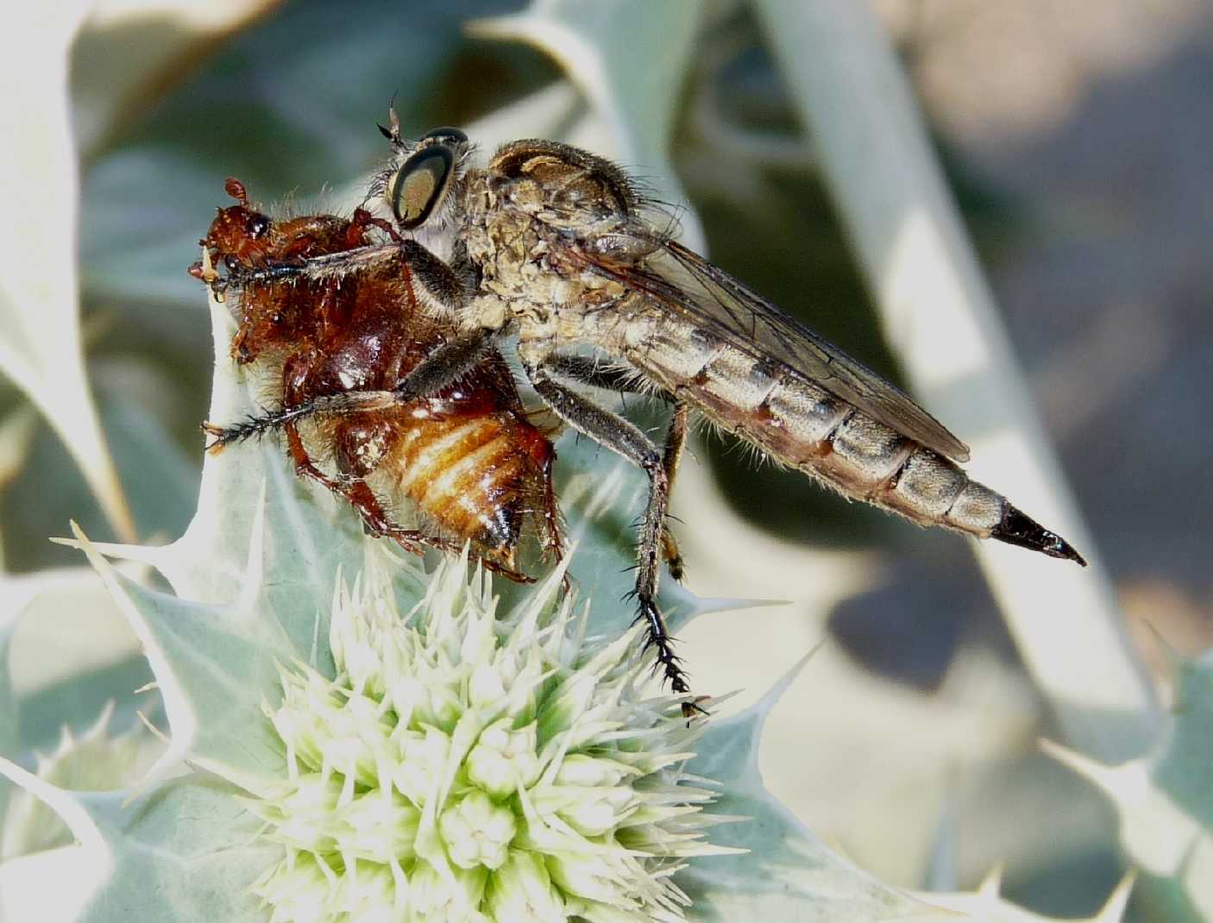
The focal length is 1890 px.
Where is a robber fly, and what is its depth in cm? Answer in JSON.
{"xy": [641, 337], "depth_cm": 6.0}
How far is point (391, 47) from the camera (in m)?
0.08
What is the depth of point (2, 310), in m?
0.05
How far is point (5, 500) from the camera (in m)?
0.07
